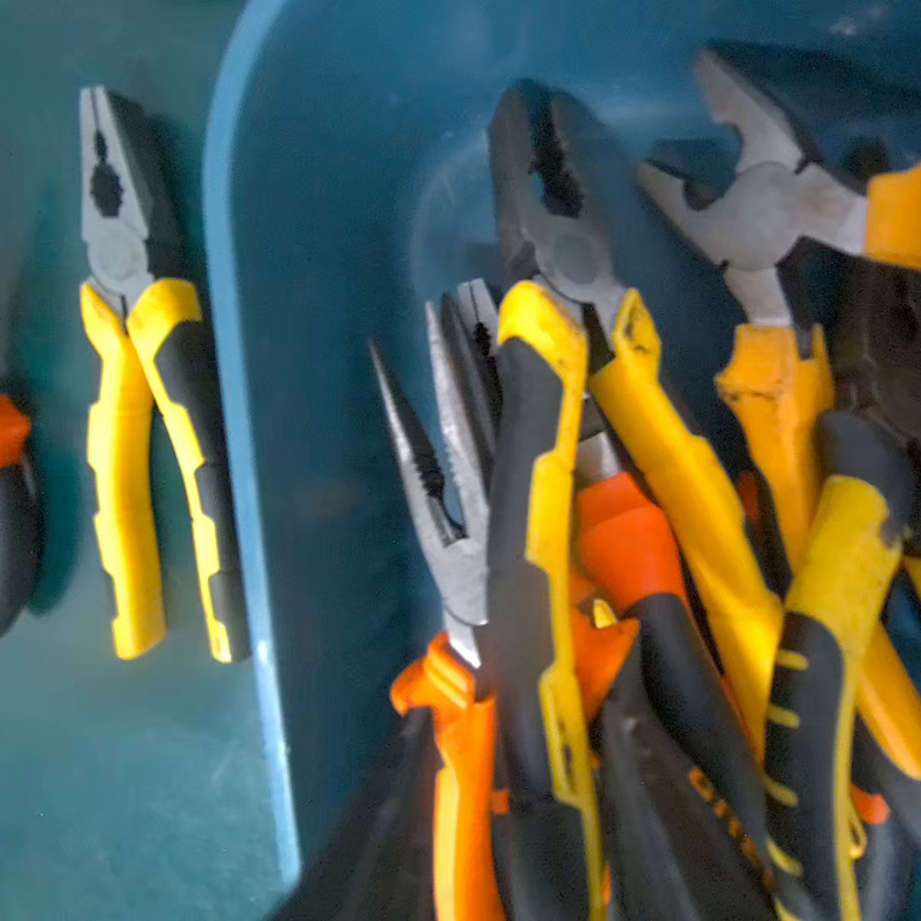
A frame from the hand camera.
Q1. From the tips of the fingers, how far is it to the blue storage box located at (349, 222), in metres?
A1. Estimated at 0.111 m.

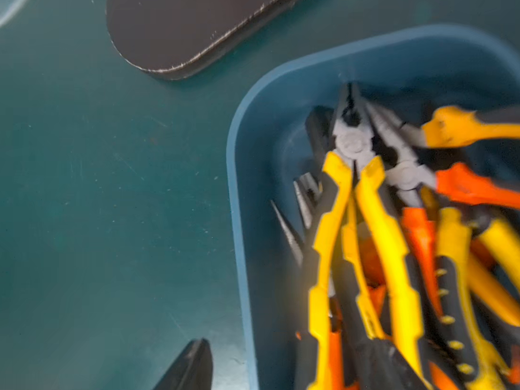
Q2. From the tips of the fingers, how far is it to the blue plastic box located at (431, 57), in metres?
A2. Estimated at 0.170 m.

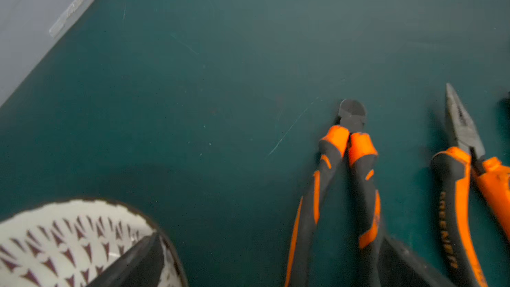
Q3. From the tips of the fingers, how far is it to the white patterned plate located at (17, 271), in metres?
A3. Estimated at 0.123 m.

